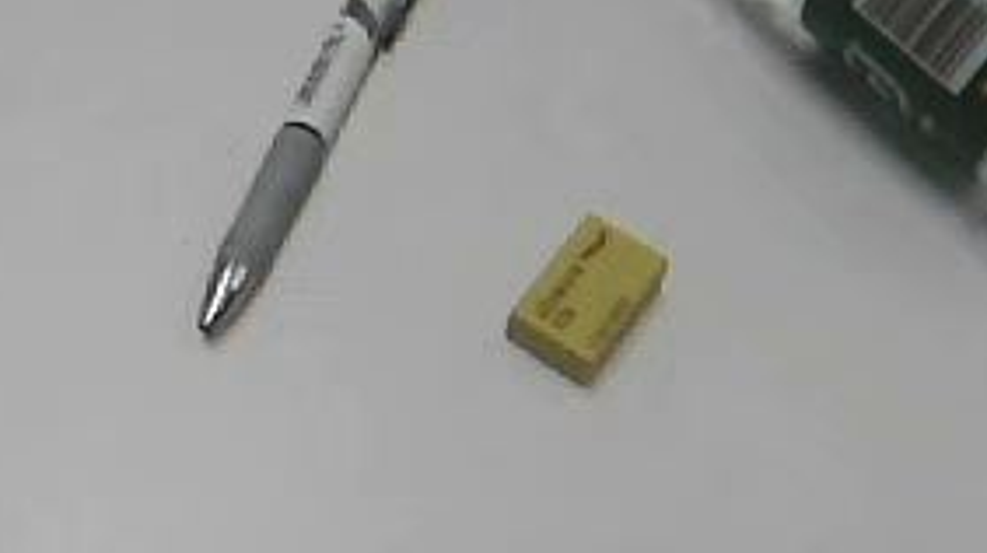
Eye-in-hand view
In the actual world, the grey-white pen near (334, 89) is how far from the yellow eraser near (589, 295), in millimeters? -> Around 78 millimeters, point to point.
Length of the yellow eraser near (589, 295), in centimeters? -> 3.5 centimeters.
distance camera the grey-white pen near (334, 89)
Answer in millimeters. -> 396 millimeters.
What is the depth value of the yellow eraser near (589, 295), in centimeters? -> 37.0 centimeters.
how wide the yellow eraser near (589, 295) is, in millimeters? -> Around 23 millimeters across.
